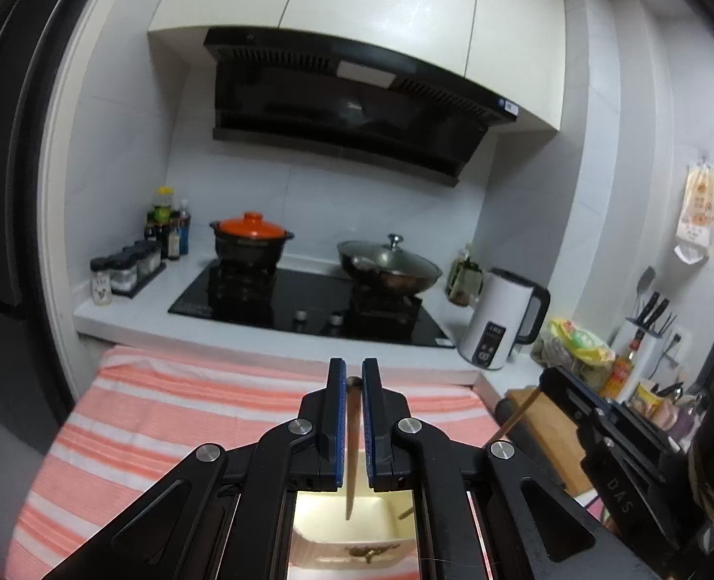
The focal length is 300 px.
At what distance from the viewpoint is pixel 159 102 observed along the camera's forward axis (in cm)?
65.4

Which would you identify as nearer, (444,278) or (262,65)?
(262,65)

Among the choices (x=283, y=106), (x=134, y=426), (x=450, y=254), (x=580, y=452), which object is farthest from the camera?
(x=450, y=254)

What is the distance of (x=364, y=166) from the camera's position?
103.2 centimetres

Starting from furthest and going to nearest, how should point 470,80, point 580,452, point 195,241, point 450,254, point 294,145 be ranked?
1. point 450,254
2. point 195,241
3. point 294,145
4. point 470,80
5. point 580,452

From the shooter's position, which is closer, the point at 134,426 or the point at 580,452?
the point at 134,426

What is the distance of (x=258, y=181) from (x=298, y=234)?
0.252 meters

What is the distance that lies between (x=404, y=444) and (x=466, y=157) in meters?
1.054

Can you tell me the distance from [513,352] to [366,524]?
710 millimetres

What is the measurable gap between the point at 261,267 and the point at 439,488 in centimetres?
80.6

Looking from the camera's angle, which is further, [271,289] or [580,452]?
[271,289]

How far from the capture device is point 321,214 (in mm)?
1076

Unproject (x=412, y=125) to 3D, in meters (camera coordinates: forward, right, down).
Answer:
(0.840, 0.180, -0.524)

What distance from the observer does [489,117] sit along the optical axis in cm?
73.6

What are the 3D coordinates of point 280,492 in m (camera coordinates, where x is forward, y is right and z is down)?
(0.052, -0.016, 0.044)

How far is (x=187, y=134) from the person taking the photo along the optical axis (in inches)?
33.92

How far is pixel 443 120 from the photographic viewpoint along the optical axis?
32.35 inches

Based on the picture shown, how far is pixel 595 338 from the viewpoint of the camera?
0.687 m

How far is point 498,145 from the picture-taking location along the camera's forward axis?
1040mm

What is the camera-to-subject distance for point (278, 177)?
0.997 metres

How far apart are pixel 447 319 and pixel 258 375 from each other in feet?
2.124

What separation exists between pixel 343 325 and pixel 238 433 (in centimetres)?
40.4

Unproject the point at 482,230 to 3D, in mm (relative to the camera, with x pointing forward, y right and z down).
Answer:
(1145, 519, -246)
